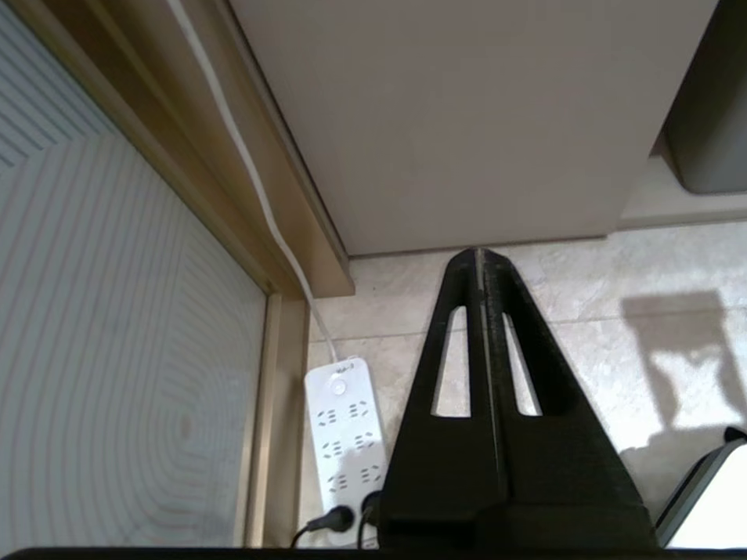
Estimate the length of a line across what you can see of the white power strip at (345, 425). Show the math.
Real span ≈ 18.9 cm
Edge pixels: (336, 363), (360, 519)
Span in the image = √((360 − 336)² + (519 − 363)²) = 158 px
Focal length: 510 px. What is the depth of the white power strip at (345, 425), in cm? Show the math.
Depth = focal length × real span / span in the image = 510 × 18.9 / 158 = 61.0 cm
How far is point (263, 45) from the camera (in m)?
0.417
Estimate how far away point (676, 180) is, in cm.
73.7
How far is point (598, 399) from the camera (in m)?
0.658
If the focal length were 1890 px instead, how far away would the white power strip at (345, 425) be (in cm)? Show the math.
Depth = focal length × real span / span in the image = 1890 × 18.9 / 158 = 226.1 cm
